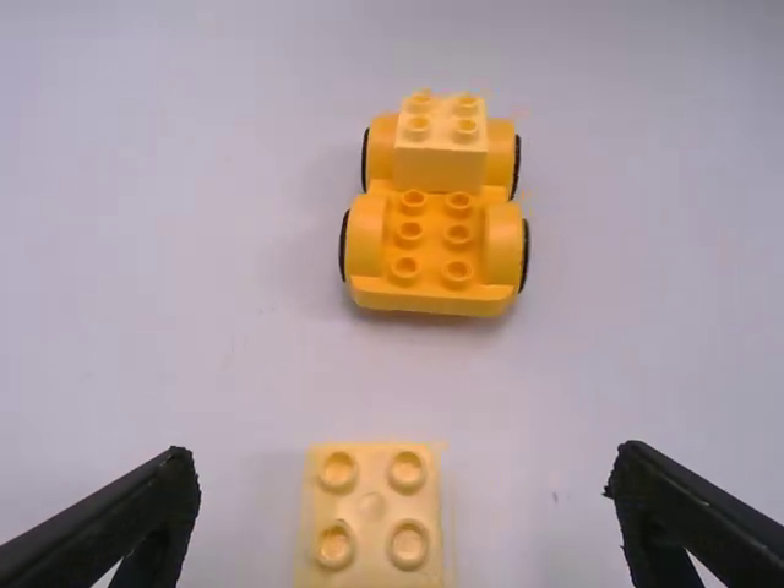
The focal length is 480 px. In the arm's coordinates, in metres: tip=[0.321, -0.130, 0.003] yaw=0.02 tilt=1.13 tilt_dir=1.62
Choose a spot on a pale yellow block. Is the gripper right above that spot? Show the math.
Pale yellow block: pixel (439, 157)
Spot straight below the gripper: (411, 505)
Offset right in the image ≈ 0.012 m
Offset up in the image ≈ 0.107 m
Image right, in the arm's axes = (cos(yaw), sin(yaw)) = (cos(0.02), sin(0.02)) = (1.000, 0.020)
Image up, in the arm's axes = (-sin(yaw), cos(yaw)) = (-0.020, 1.000)
Move = offset right · image right + offset up · image up = 0.012 · (1.000, 0.020) + 0.107 · (-0.020, 1.000) = (0.010, 0.107) m
New position = tip + move = (0.321, -0.130) + (0.010, 0.107) = (0.331, -0.023) m
Length of the move = √(0.010² + 0.107²) = 0.107 m
Lined up (within 0.02 m)? 0.107 ≥ 0.02, so no
